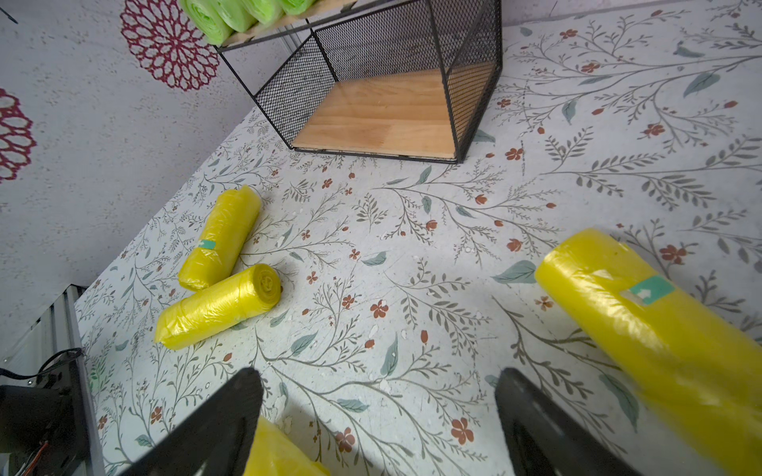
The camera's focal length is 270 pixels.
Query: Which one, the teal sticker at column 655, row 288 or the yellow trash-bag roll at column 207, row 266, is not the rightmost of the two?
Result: the yellow trash-bag roll
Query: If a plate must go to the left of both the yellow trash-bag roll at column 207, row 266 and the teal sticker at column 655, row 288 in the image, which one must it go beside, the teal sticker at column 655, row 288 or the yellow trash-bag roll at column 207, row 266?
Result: the yellow trash-bag roll
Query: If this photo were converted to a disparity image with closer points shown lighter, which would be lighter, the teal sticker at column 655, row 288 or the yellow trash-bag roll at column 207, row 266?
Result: the teal sticker
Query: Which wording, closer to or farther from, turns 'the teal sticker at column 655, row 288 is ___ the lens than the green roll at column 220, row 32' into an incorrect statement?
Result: farther from
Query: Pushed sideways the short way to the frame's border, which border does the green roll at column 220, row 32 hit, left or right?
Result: left
